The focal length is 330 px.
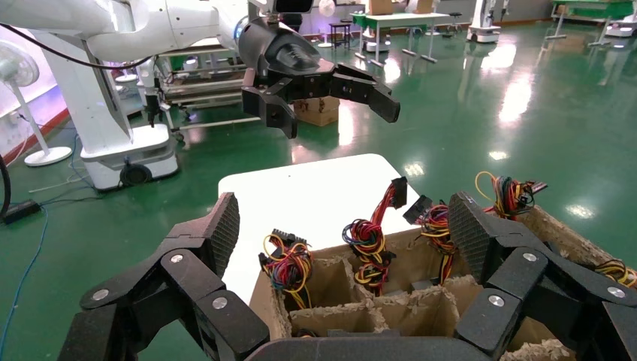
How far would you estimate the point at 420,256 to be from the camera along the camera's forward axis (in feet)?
1.52

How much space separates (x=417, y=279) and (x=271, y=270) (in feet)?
0.78

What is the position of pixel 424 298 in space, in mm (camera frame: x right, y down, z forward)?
(121, 132, 378)

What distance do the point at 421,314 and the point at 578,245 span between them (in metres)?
0.22

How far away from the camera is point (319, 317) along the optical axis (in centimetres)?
35.9

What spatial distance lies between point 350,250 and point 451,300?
0.428 feet

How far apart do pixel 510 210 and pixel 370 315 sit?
0.823 ft

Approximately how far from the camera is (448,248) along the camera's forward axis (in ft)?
1.41

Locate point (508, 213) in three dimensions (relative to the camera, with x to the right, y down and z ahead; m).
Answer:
(0.261, 0.041, 0.454)

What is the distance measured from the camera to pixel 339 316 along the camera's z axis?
363 millimetres

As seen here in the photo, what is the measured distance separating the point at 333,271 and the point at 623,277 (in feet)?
1.04

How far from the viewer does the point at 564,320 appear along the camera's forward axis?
0.09 meters

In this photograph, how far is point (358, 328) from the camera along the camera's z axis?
0.37 m

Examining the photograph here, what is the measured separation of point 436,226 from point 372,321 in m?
0.14

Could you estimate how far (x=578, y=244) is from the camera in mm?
410

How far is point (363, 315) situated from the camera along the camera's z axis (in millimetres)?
366

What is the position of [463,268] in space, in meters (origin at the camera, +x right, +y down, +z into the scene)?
(0.206, 0.121, 0.470)

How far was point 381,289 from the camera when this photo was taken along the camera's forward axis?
43.0cm
